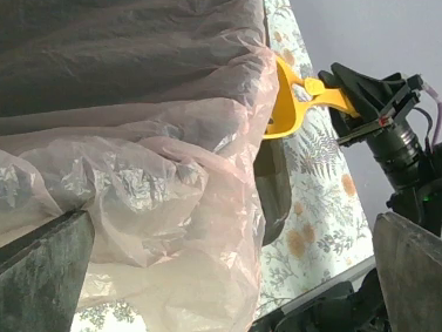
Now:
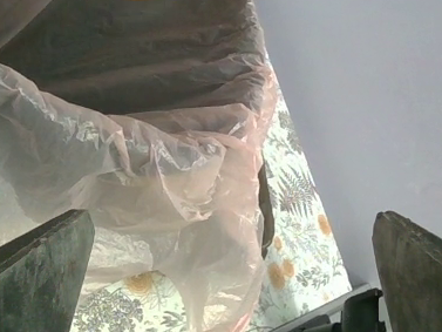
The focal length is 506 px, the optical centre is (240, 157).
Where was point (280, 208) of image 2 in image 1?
[301, 170]
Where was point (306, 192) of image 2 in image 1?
[329, 151]
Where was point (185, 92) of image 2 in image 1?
[171, 78]
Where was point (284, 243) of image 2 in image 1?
[304, 207]
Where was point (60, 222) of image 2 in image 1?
on the gripper
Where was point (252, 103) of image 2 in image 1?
[246, 98]
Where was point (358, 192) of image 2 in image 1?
hidden
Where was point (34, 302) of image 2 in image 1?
on the gripper
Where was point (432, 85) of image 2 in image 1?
out of view
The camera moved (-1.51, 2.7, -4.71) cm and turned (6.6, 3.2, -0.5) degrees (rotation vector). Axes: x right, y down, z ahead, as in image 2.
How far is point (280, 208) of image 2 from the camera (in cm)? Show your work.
Same point in image 1: (301, 170)
Lens distortion: small
Corrected for the turn = (301, 170) rotated by (-6.6, -3.2, 0.5) degrees = (273, 229)
Disparity in y = 229 − 208 = 21 px
Pixels from centre = 229 − 157 = 72 px
Depth = (focal length × move down − pixels from centre × move ahead) ÷ disparity = (506 × 2.7 − 72 × (-4.71)) ÷ 21 = (1366.2 − (-339.12)) ÷ 21 = 1705.32 ÷ 21 = 81.2 cm
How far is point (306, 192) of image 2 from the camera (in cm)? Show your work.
Same point in image 1: (329, 151)
Lens distortion: small
Corrected for the turn = (329, 151) rotated by (-6.6, -3.2, 0.5) degrees = (300, 210)
Disparity in y = 210 − 192 = 18 px
Pixels from centre = 210 − 157 = 53 px
Depth = (focal length × move down − pixels from centre × move ahead) ÷ disparity = (506 × 2.7 − 53 × (-4.71)) ÷ 18 = (1366.2 − (-249.63)) ÷ 18 = 1615.83 ÷ 18 = 89.8 cm
